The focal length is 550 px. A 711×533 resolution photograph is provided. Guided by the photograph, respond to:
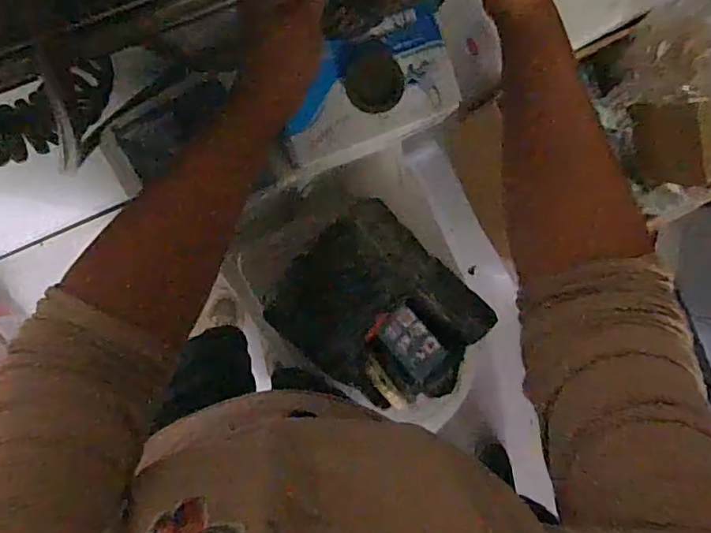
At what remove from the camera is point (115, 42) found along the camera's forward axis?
285 mm

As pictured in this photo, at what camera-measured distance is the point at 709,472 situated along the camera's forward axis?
26.4 centimetres

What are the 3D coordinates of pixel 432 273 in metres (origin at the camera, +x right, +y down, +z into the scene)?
(0.123, 0.010, 0.871)

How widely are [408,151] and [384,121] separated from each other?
366 millimetres

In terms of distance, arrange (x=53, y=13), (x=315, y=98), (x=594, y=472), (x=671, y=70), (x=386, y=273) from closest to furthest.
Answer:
(x=53, y=13) → (x=594, y=472) → (x=315, y=98) → (x=671, y=70) → (x=386, y=273)

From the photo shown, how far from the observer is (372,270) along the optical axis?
2.759ft

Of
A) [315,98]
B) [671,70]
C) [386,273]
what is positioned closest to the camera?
[315,98]

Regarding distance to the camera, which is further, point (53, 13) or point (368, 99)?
point (368, 99)

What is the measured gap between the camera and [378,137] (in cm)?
60.0

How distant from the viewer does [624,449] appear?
0.948 feet

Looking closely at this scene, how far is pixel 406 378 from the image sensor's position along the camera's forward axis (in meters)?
0.858

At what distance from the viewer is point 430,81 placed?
0.589 metres

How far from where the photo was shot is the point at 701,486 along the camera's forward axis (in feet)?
0.866

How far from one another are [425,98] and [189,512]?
47.6 cm

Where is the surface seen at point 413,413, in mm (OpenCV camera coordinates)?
(92, 234, 876)

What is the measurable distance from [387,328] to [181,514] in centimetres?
61.5

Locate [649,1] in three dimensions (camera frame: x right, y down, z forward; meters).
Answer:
(0.377, -0.340, 0.708)

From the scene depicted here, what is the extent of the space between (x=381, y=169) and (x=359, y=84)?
1.322 feet

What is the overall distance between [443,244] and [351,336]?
10.30 inches

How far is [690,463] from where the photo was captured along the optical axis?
0.883 feet

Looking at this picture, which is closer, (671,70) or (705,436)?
(705,436)

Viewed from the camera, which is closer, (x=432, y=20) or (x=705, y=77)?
(x=432, y=20)

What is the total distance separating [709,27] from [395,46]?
1.347 ft
